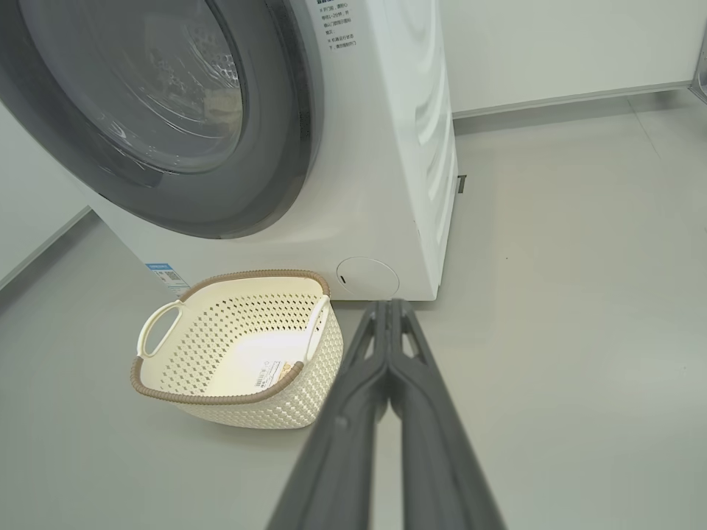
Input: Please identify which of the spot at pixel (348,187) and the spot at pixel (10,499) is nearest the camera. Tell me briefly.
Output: Closer: the spot at pixel (348,187)
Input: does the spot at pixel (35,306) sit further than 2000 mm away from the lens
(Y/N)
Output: N
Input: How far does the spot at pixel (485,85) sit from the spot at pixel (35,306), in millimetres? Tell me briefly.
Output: Around 1415 mm, point to point.
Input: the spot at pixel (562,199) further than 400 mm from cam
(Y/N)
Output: Y
